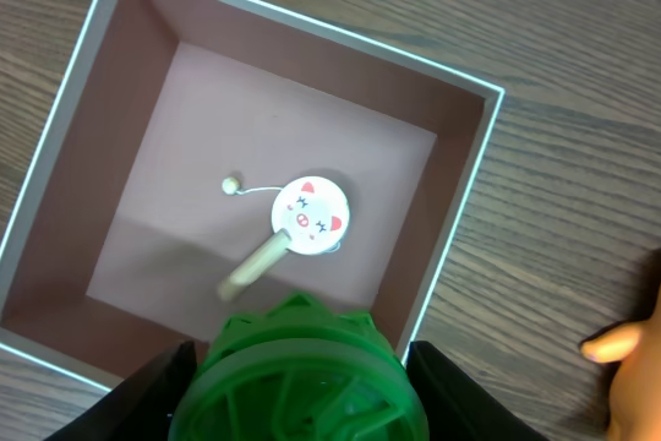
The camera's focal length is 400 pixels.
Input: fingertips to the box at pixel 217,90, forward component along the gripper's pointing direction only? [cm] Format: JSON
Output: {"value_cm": 20.9}
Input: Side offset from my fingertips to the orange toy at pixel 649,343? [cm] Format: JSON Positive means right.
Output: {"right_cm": 21.0}
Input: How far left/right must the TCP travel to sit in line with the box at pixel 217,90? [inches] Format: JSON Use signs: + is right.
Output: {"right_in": -2.2}
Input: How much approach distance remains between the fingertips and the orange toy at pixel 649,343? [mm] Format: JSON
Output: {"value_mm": 112}
